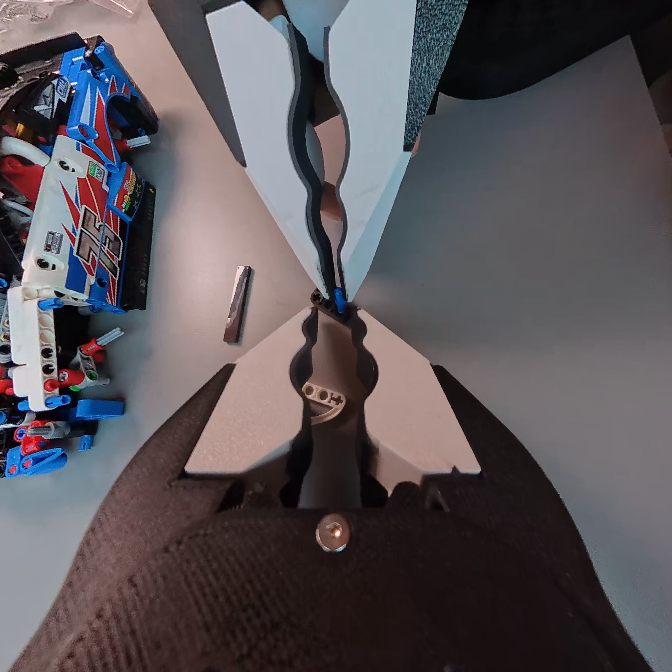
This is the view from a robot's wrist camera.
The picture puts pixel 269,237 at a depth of 18.1 cm.
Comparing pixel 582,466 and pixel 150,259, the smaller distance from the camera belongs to pixel 582,466.
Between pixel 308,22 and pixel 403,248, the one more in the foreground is pixel 308,22.
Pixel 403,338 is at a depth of 14.9 cm.
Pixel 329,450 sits 13.9 cm from the camera.
